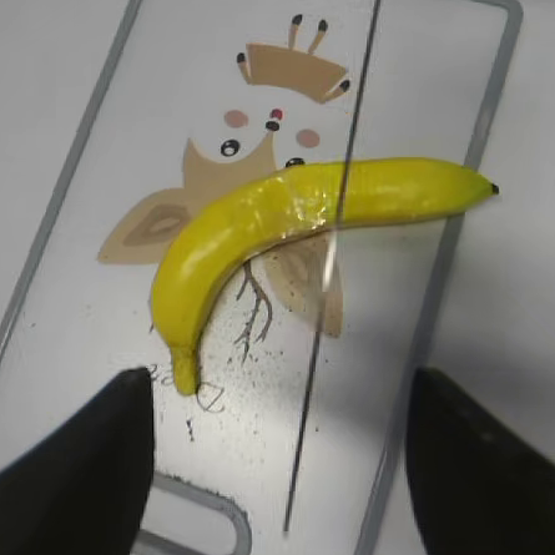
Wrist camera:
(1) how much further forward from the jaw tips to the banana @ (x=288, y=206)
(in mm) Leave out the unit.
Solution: 190
